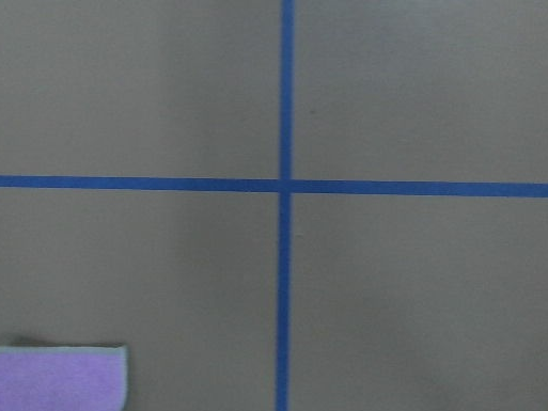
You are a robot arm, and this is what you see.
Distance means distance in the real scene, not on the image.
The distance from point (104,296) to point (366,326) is 21.4 cm.
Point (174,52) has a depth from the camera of 39.1 cm.
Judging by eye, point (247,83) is 38.3 cm from the camera.
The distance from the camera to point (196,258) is 39.4 cm.
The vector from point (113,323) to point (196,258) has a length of 9.1 cm.
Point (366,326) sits 37.4 cm from the camera.
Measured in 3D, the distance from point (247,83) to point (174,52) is 6.5 cm.
